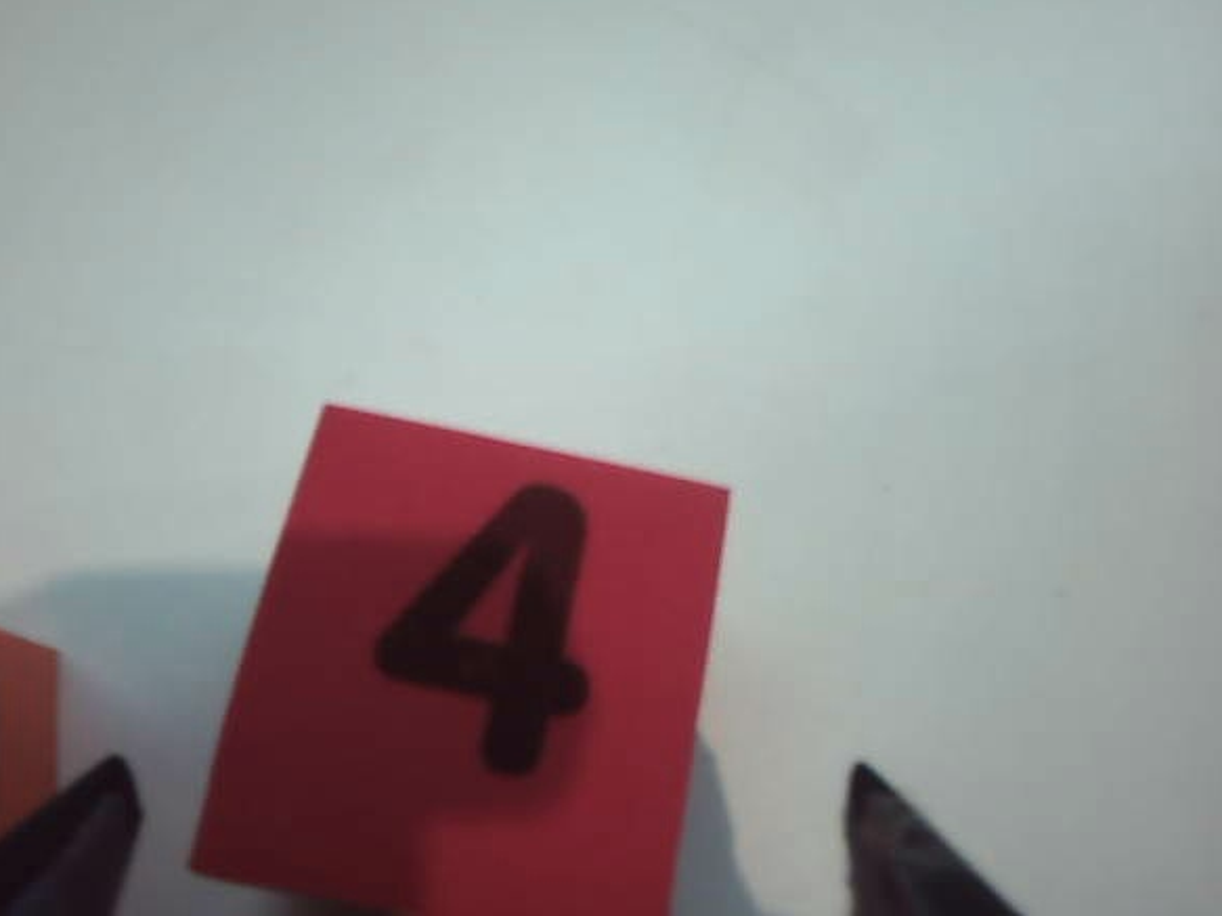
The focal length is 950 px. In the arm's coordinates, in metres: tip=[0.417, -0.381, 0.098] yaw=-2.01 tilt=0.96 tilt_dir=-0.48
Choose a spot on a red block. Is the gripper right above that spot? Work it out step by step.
Red block: at (460, 736)
Going straight down, the gripper lands at: (484, 798)
Gap right in the picture: about -0.003 m
Gap up in the picture: about 0.006 m
Picture right, in the arm's axes = (cos(yaw), sin(yaw)) = (cos(-2.01), sin(-2.01)) = (-0.425, -0.905)
Picture up, in the arm's axes = (-sin(yaw), cos(yaw)) = (0.905, -0.425)
Move = gap right * picture right + gap up * picture up = -0.003 * (-0.425, -0.905) + 0.006 * (0.905, -0.425) = (0.007, 0.000) m
Goal = tip + move = (0.417, -0.381) + (0.007, 0.000) = (0.424, -0.381) m
Length of the move = sqrt(0.007^2 + 0.000^2) = 0.007 m
Lined up (within 0.02 m)? 0.007 < 0.02, so yes
